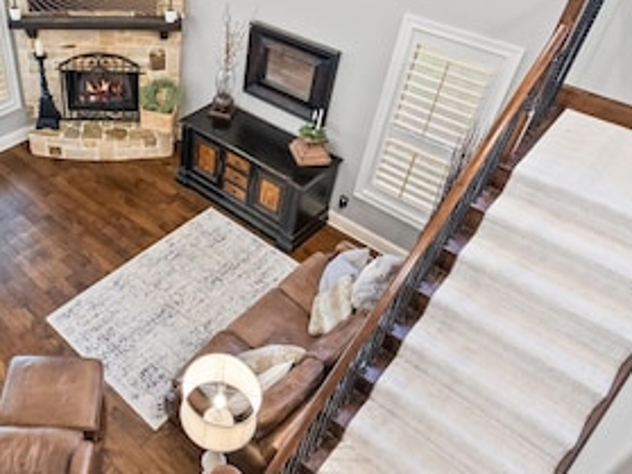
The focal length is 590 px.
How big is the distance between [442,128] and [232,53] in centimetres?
203

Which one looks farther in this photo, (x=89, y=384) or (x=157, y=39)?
(x=157, y=39)

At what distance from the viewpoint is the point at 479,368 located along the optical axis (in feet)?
10.9

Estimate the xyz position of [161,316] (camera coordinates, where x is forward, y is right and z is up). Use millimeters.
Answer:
(4718, -1261, -637)

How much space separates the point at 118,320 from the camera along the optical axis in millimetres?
4584

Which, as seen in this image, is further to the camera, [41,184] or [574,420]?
[41,184]

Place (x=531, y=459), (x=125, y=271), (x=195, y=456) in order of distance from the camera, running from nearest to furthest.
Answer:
(x=531, y=459), (x=195, y=456), (x=125, y=271)

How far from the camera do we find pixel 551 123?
415cm

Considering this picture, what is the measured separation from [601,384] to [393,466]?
3.31 ft

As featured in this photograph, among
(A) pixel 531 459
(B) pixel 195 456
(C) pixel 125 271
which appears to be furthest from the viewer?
(C) pixel 125 271

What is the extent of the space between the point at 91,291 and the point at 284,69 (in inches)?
102

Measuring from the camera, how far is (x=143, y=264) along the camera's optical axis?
508cm

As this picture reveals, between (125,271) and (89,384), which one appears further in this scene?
(125,271)

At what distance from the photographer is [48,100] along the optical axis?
5.69 m

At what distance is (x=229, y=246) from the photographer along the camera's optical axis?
545 centimetres

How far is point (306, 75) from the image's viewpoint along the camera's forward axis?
5239 mm

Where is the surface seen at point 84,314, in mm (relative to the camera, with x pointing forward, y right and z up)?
(4562, -1865, -629)

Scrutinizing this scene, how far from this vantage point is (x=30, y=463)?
10.5ft

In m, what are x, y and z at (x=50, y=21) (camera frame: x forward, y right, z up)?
(5.17, -2.55, 2.09)

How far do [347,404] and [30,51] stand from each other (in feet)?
15.0

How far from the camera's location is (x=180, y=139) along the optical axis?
6.29 meters

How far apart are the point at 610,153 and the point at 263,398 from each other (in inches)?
96.2

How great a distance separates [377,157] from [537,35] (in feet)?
5.01
